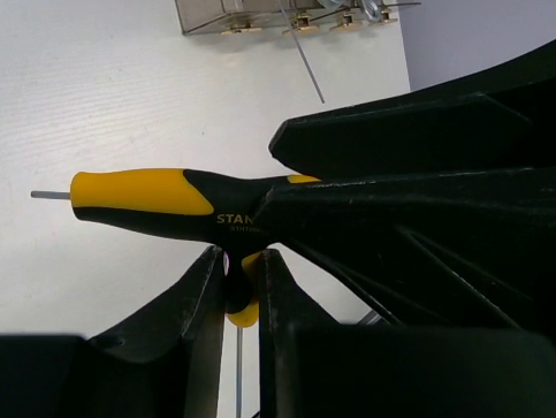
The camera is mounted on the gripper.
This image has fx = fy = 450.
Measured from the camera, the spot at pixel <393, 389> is 3 centimeters away.
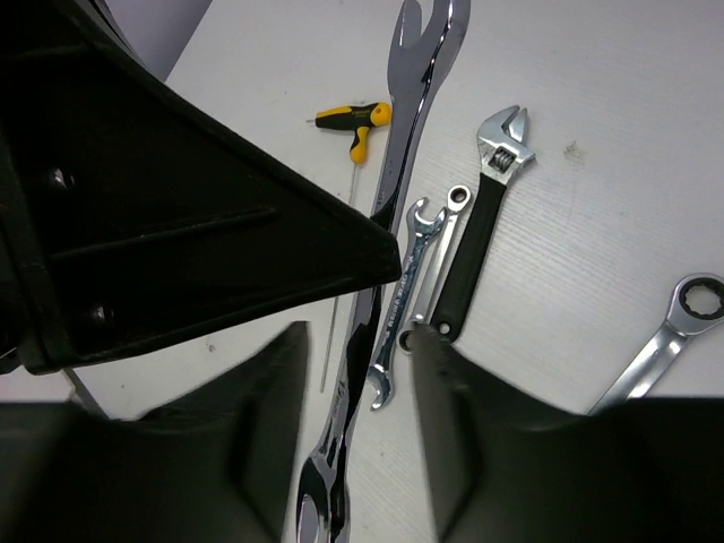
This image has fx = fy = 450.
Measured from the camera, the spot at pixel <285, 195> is 11 centimeters away.
